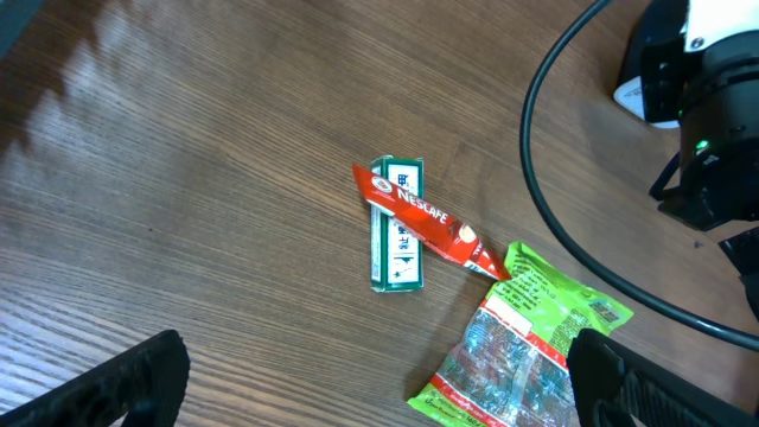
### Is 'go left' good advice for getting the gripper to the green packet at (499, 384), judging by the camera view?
no

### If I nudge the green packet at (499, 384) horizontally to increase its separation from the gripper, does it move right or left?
right

